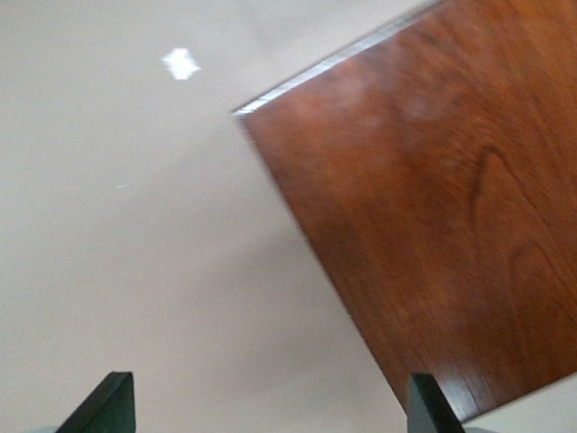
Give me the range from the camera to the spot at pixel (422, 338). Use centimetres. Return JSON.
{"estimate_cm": 40}
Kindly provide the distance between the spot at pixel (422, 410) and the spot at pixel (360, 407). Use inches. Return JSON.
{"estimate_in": 23}
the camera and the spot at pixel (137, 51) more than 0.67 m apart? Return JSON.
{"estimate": false}
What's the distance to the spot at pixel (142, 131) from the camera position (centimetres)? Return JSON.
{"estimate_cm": 56}
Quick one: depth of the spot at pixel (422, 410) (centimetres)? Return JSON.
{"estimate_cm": 13}
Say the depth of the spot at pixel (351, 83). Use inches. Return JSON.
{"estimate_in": 13}
